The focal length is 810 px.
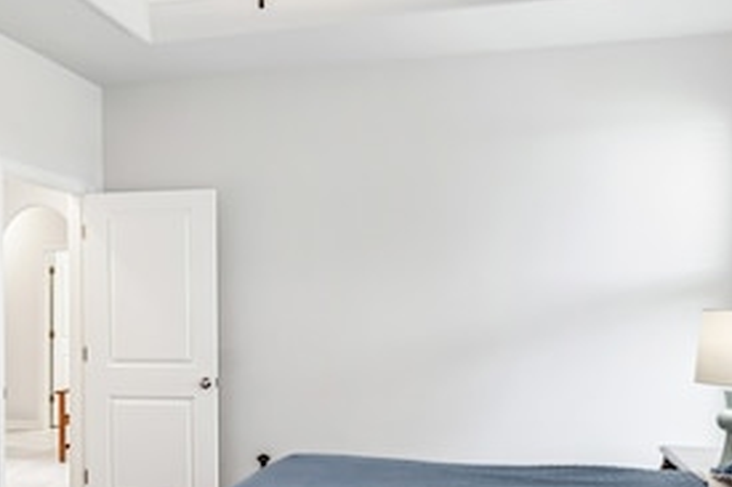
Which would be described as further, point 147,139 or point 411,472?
point 147,139

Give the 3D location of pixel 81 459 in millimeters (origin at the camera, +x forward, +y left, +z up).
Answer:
(4588, 1709, -1292)

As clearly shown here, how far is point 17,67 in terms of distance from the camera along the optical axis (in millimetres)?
4134

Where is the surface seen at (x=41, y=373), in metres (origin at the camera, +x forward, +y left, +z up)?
(8.77, 3.71, -1.49)

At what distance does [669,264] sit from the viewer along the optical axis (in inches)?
171

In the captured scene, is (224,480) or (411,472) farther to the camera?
(224,480)

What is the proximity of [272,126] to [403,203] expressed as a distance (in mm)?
894

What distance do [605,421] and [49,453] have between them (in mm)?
5270

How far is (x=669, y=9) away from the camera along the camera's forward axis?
401 centimetres

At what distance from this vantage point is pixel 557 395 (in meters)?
4.35

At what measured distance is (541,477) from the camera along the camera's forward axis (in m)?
2.77

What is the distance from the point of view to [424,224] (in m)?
4.58

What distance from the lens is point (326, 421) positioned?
179 inches

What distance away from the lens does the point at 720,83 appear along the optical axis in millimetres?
4395

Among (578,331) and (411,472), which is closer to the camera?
(411,472)

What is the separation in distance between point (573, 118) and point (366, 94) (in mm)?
1121

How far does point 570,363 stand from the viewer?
4.36 m

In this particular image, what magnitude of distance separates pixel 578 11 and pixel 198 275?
238 cm

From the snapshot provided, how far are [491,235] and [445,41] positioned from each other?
3.41 ft

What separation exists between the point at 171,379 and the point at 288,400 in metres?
0.69

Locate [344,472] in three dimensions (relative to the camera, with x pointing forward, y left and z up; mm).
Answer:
(2780, 80, -807)
